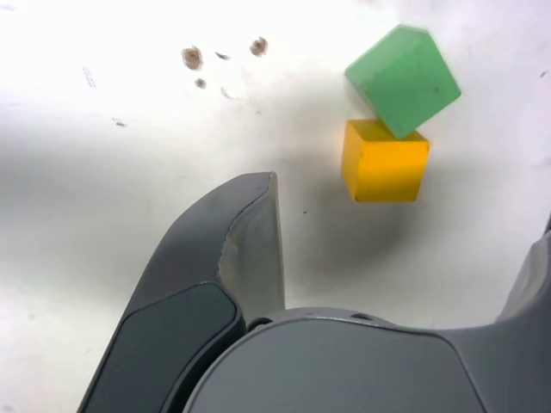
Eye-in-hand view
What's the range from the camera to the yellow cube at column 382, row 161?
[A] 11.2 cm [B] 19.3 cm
[B] 19.3 cm
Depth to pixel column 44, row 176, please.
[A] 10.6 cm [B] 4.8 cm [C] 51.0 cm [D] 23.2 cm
[D] 23.2 cm
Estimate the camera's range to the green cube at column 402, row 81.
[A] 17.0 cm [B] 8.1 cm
[A] 17.0 cm
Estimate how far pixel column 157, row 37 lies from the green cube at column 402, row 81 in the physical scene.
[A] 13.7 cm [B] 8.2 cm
[A] 13.7 cm
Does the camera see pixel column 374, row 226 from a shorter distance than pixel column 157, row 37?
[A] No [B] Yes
[A] No
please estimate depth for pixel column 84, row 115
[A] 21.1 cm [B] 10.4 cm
[A] 21.1 cm
